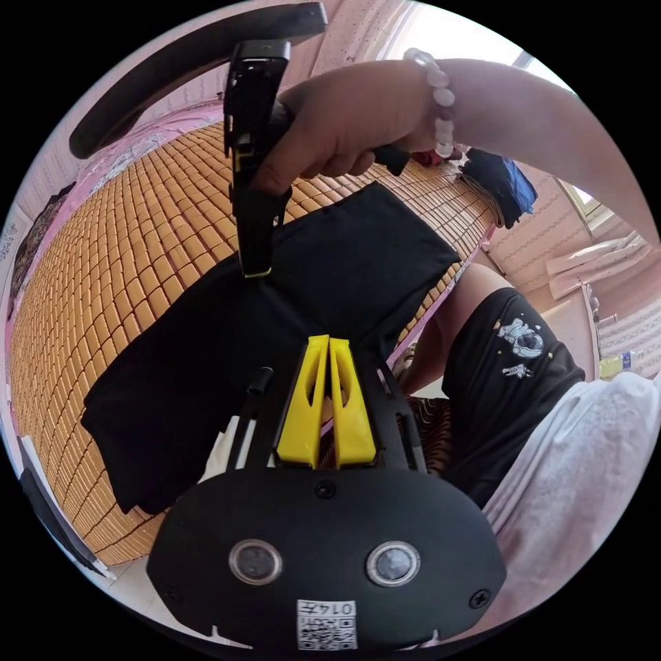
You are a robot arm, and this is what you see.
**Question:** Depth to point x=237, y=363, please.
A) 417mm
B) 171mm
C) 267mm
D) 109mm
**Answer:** B)

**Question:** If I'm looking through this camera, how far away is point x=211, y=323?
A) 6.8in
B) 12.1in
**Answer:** A)

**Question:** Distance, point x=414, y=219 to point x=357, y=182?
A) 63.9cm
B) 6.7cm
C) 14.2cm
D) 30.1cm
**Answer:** C)

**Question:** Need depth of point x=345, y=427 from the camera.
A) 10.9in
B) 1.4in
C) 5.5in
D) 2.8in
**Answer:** D)

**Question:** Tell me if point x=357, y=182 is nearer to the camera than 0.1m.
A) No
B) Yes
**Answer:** A)

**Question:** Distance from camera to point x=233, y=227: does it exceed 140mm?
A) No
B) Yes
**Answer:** B)

